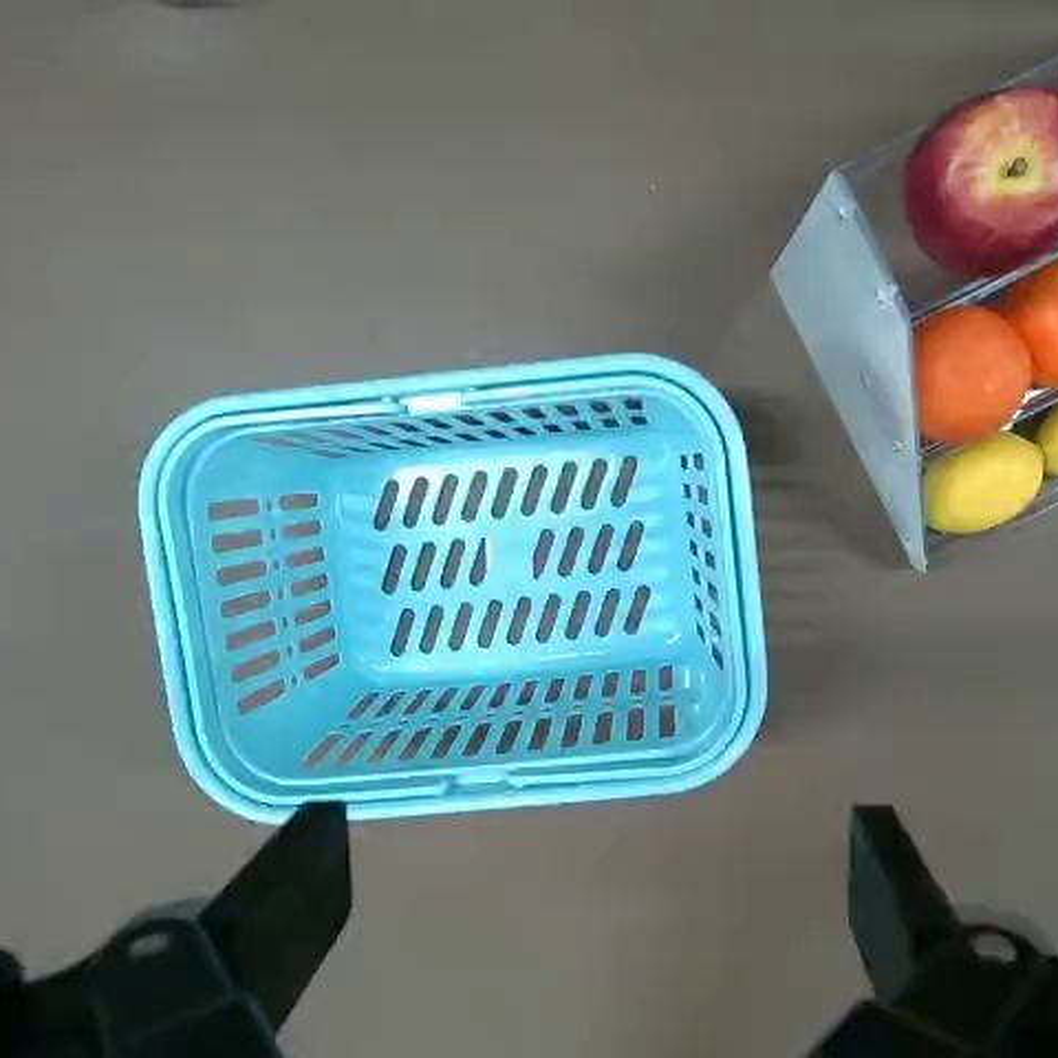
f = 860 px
If every pixel's x were replaced by width minus x, which side would the apple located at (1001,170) land on, right or left? -> left
To drop the apple out of the shot soonest, which way should the camera pan, left or right? -> left
If the ratio of the length of the apple to the length of the blue basket located at (466,589) were reported as greater than 1, would that be an error? -> yes
